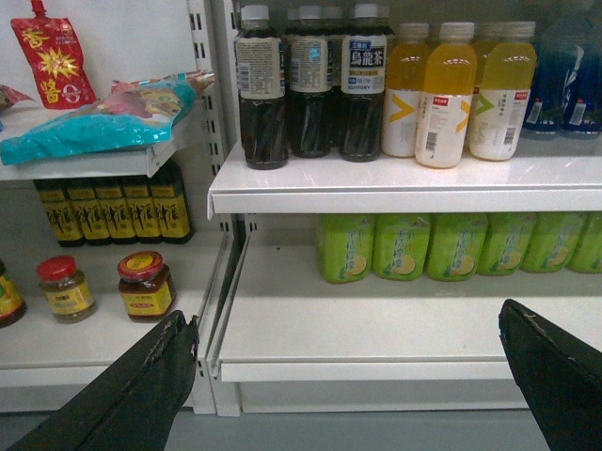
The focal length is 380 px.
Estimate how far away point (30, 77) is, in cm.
72.1
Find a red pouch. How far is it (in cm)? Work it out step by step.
Location: (52, 61)
Edges: (29, 64), (80, 44)
Span in the image = √((80 − 29)² + (64 − 44)²) = 55 px
True span ≈ 9.6 cm
Depth = focal length × true span ÷ span in the image = 380 × 9.6 ÷ 55 = 66.3 cm
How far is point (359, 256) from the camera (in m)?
0.712
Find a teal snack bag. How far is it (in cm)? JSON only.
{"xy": [95, 123], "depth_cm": 44.6}
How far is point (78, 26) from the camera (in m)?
0.701
